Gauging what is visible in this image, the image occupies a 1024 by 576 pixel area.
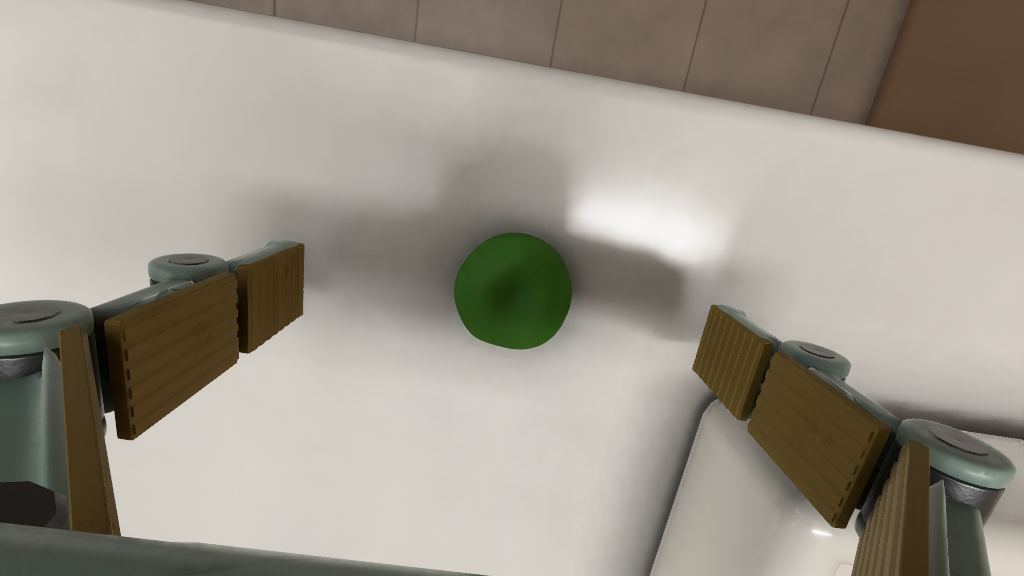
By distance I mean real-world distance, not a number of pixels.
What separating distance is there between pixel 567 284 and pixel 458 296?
0.159 ft

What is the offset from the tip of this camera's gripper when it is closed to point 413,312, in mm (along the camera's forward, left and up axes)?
(30, 48, -4)

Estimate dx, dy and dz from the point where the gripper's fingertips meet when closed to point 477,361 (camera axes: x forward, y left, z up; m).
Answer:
(0.038, 0.016, -0.030)

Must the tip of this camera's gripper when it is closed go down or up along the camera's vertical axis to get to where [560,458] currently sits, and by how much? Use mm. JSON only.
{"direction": "down", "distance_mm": 88}

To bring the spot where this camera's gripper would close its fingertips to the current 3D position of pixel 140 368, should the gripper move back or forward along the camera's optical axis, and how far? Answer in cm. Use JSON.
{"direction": "back", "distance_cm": 9.0}

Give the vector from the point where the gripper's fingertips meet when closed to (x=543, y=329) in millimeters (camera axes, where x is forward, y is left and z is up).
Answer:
(0, -16, -9)

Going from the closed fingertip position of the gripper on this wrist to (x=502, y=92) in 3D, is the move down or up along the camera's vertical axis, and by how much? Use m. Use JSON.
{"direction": "up", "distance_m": 0.096}

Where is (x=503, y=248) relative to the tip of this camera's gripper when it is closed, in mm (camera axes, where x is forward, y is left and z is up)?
(-8, 1, 26)

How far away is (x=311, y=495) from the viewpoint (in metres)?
0.263

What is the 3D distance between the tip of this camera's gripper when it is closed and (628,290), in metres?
0.067

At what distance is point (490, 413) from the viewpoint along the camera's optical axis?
0.248 meters

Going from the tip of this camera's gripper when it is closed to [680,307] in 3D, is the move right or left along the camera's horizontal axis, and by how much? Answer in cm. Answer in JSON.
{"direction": "right", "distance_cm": 8.8}

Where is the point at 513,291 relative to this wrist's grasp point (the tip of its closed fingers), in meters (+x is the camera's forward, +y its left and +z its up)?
(-0.002, -0.003, 0.007)

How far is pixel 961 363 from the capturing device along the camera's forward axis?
240 mm

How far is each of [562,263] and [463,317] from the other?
50mm

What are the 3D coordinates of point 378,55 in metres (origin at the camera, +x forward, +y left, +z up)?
(0.196, 0.058, 0.101)

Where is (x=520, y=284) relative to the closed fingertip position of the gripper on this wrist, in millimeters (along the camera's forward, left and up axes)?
(-5, -6, 10)

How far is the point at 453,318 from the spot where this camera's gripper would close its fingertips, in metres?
0.042

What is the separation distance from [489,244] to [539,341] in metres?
0.049

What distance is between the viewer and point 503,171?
0.690ft
